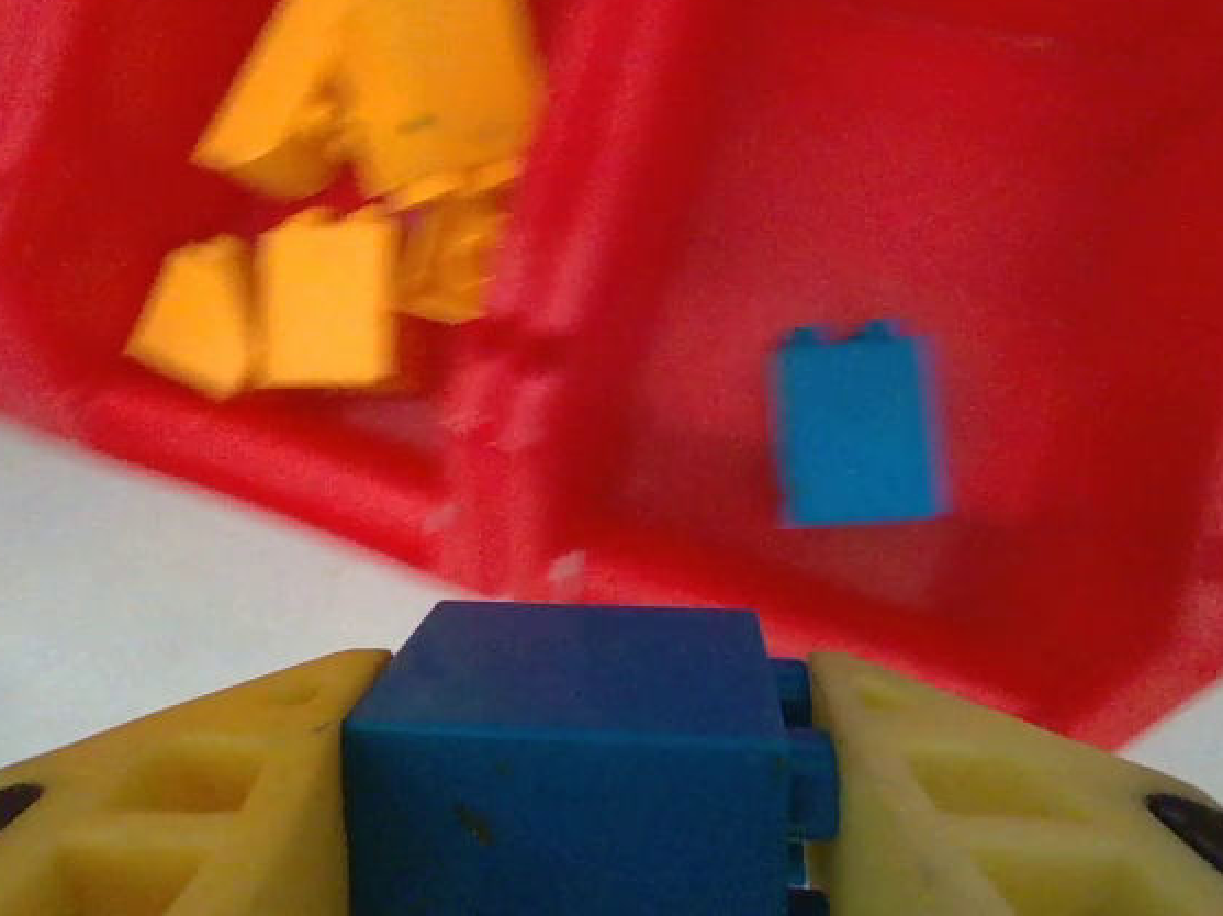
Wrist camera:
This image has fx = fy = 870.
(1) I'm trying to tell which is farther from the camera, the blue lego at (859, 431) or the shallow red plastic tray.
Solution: the shallow red plastic tray
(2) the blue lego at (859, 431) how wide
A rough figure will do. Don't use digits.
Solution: thirty-two millimetres
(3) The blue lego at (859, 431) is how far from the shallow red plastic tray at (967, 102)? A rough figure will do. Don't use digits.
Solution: ninety-three millimetres
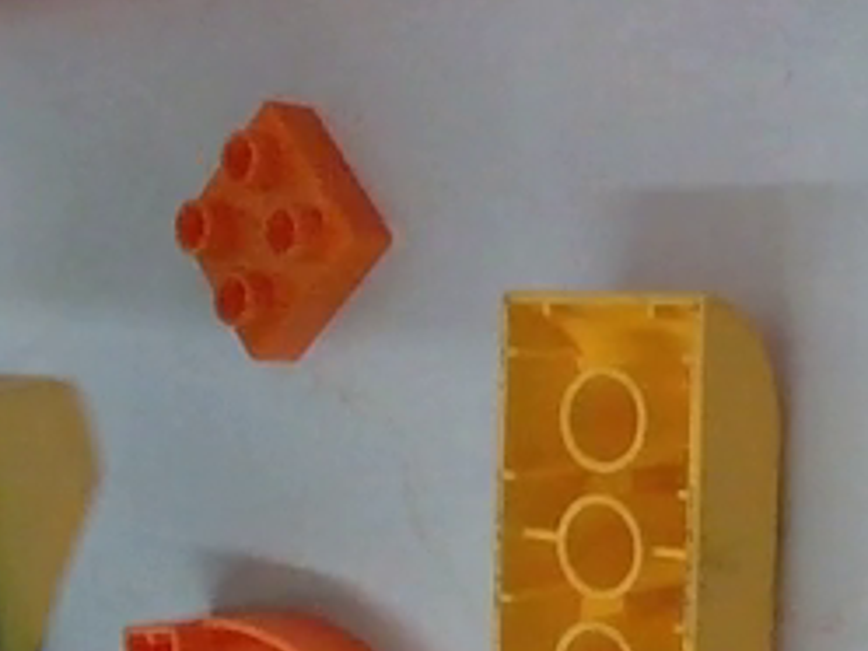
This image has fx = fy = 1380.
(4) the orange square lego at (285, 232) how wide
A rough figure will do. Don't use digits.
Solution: thirty-one millimetres
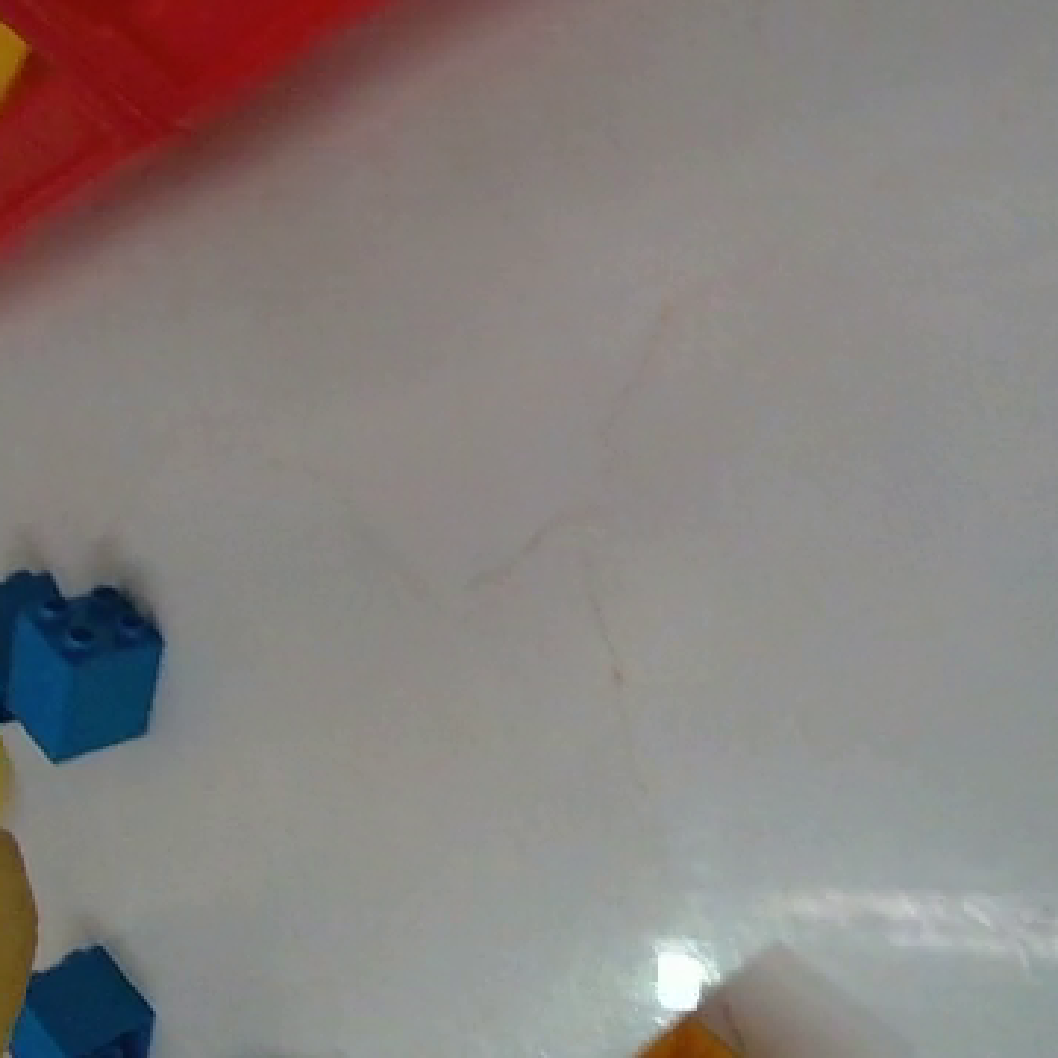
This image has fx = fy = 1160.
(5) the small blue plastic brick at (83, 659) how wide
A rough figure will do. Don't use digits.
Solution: fifty-one millimetres
